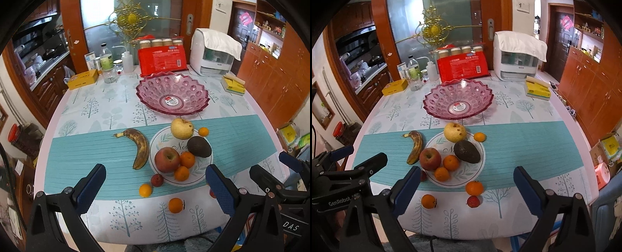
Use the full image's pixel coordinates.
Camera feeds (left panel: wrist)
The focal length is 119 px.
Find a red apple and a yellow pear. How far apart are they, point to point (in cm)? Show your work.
Red apple: pixel (166, 158), depth ≈ 27.8 cm
Yellow pear: pixel (182, 128), depth ≈ 33.5 cm
Offset across the image ≈ 9.1 cm
Depth offset = 33.5 − 27.8 = 5.7 cm
Distance = √(offset across the image² + depth offset²) = √(9.1² + 5.7²) = 10.7 cm
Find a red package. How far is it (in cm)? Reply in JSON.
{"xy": [162, 60], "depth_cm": 54.3}
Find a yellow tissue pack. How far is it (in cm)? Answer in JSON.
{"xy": [233, 85], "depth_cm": 51.1}
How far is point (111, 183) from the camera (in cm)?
29.2
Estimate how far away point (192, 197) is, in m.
0.271
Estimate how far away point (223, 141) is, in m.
0.372
